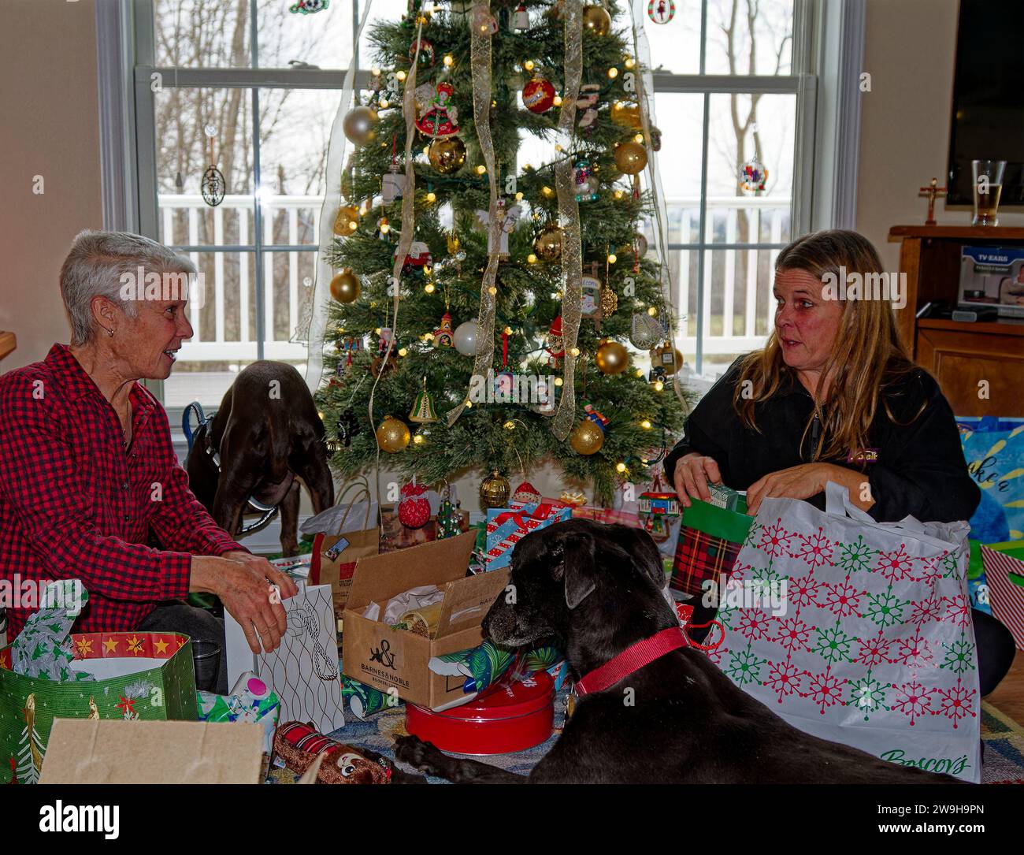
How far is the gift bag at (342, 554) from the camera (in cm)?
276.8
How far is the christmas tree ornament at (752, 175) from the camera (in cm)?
427.0
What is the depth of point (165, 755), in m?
1.288
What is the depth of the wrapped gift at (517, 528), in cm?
261.9
